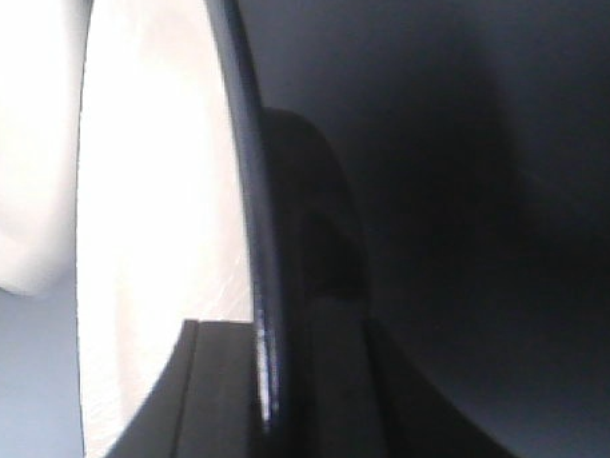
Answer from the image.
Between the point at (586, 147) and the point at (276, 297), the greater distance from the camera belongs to the point at (586, 147).
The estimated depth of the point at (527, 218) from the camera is 18.9 cm.
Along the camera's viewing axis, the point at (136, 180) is 24.2 cm out.
